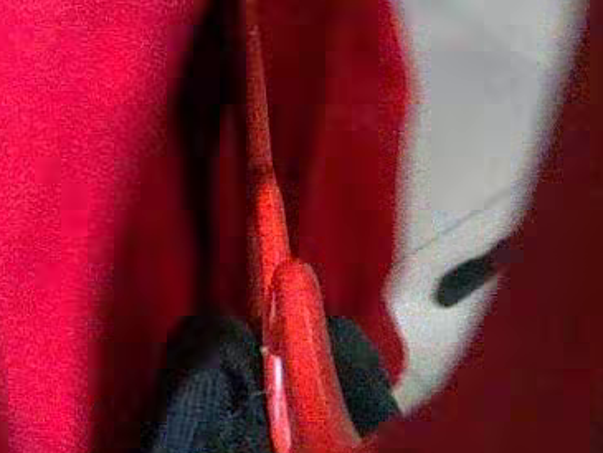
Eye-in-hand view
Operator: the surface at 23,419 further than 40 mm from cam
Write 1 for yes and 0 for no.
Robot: 1
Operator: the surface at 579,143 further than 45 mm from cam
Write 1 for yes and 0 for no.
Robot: 1
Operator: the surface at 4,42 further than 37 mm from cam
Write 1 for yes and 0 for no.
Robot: 1
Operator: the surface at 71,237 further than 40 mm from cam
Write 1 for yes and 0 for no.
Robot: 1
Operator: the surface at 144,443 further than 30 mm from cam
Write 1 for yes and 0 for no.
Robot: 1
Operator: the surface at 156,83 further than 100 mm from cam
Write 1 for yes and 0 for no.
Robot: 0
